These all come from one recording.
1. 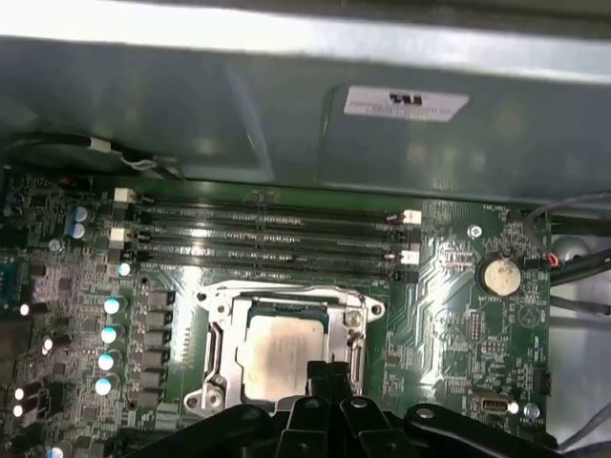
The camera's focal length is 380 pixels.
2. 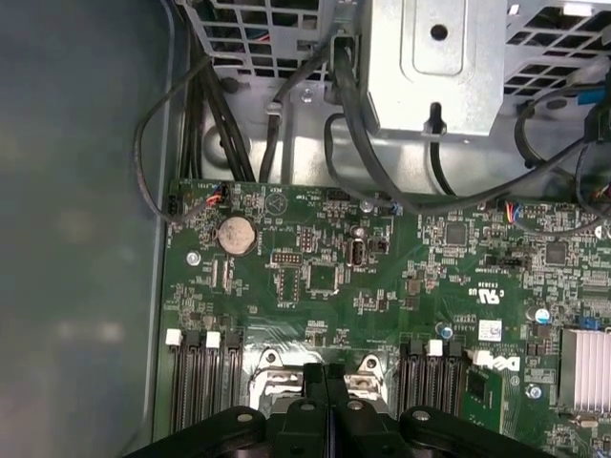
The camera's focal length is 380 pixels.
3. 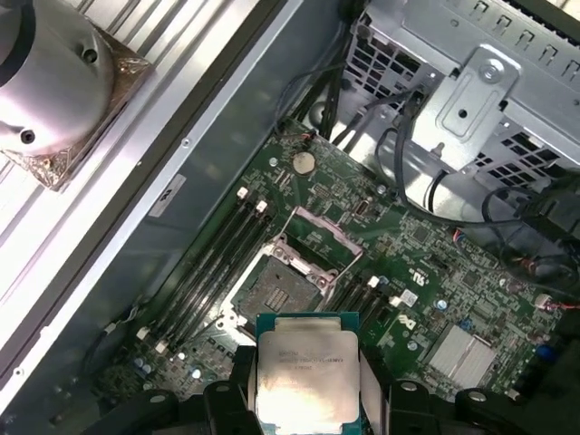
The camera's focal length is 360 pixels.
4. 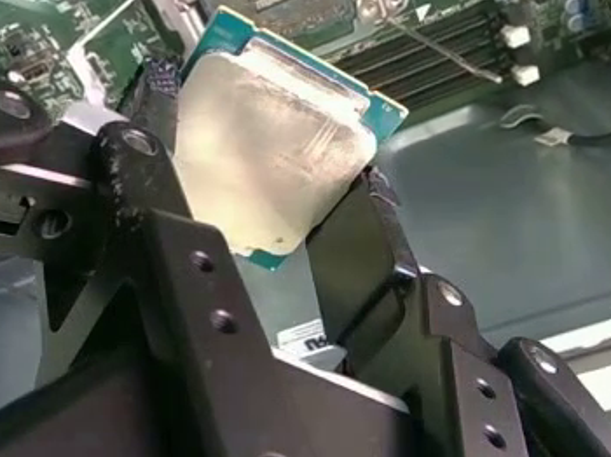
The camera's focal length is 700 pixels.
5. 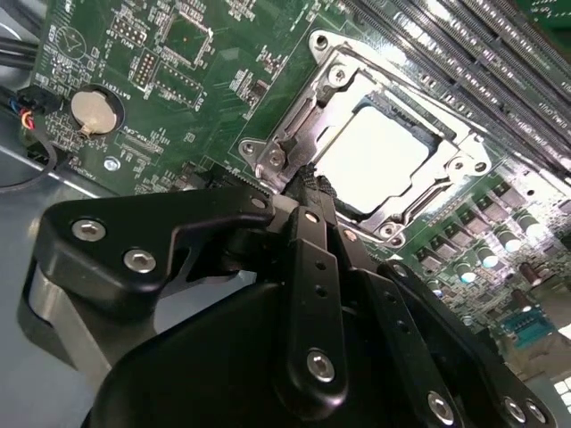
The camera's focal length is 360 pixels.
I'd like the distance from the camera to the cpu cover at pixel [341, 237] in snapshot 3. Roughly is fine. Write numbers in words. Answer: thirty-two centimetres
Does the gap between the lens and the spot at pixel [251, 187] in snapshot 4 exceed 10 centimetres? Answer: yes
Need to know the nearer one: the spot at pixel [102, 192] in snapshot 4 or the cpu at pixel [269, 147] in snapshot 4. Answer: the spot at pixel [102, 192] in snapshot 4
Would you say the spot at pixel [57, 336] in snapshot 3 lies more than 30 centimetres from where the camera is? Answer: no
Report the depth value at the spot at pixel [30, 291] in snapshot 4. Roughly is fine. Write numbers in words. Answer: thirty-six centimetres
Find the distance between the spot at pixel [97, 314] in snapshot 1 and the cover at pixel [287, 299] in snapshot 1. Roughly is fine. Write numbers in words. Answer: ten centimetres
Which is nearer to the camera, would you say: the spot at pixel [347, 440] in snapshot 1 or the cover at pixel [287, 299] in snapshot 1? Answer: the spot at pixel [347, 440] in snapshot 1
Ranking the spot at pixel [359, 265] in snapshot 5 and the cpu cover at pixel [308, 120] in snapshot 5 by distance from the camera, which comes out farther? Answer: the cpu cover at pixel [308, 120] in snapshot 5
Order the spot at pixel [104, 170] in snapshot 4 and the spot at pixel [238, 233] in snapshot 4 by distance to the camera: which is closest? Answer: the spot at pixel [104, 170] in snapshot 4
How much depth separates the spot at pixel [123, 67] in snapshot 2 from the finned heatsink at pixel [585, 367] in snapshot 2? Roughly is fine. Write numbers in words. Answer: five centimetres
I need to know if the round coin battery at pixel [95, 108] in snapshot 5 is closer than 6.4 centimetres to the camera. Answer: no
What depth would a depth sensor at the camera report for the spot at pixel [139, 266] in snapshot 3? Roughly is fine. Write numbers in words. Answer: twenty-five centimetres
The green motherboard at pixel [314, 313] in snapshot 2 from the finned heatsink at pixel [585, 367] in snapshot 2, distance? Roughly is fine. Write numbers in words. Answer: fifteen centimetres
